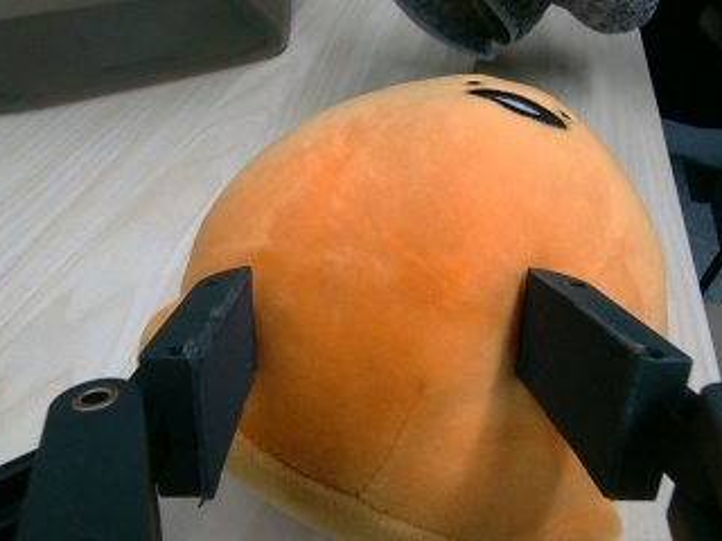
pixel (565, 237) camera range = 10.1 cm
depth to pixel (434, 219) = 9.6 cm
pixel (526, 377) depth from viewpoint = 9.5 cm
measured depth of pixel (635, 323) = 7.7 cm
pixel (608, 451) z-depth = 7.3 cm
